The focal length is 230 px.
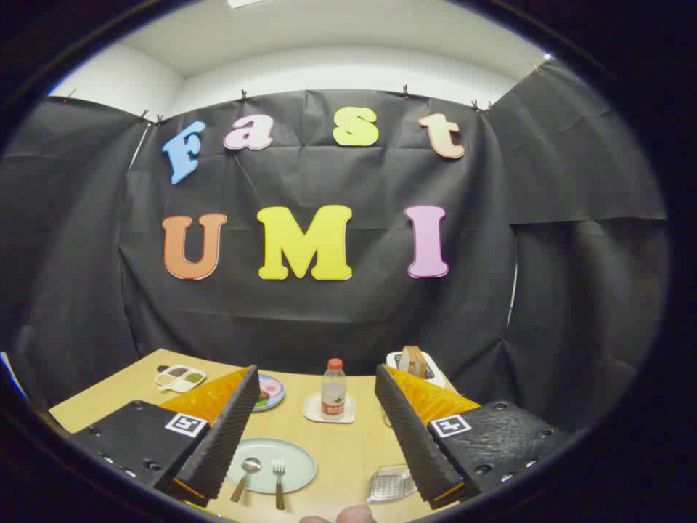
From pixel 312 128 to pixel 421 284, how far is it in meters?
0.842

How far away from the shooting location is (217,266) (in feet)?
2.584

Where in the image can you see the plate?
(300, 454)

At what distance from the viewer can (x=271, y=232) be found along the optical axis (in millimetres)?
808

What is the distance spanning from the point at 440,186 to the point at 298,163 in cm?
56.4

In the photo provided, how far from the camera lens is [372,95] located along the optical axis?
85.8 centimetres

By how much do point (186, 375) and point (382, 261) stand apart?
2.693 feet

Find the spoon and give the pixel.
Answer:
[250, 468]

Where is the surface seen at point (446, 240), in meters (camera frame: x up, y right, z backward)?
(0.093, 0.372, -0.823)

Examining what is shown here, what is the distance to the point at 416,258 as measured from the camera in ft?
2.686

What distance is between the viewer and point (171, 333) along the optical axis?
755mm

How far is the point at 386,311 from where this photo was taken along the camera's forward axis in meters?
0.824

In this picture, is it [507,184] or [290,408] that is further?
[507,184]

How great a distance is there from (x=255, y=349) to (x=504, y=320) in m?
1.032

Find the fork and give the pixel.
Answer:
(279, 473)

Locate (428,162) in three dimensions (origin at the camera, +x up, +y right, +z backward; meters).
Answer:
(0.460, 0.335, -0.834)

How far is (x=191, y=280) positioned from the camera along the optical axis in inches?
30.52

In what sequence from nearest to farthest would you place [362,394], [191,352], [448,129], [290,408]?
[290,408] → [362,394] → [191,352] → [448,129]

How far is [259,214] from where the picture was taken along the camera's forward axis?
2.644 feet

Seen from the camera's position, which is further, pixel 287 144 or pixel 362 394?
pixel 287 144
